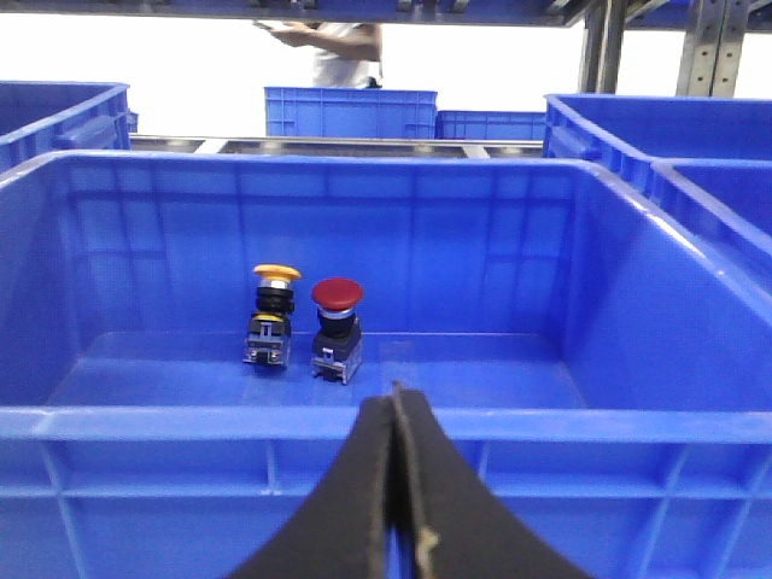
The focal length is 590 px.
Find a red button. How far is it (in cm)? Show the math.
Position in the image: (335, 294)
Edge pixels: (313, 294), (362, 294)
Size in the image = 362 - 313 = 49 px
True size ≈ 3.8 cm
Distance from the camera = focal length × true size / size in the image = 590 × 3.8 / 49 = 45.8 cm
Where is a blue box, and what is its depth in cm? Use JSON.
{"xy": [588, 355], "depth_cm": 45.6}
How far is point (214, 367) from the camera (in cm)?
47.8
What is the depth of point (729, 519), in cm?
20.5
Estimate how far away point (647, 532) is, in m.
0.206
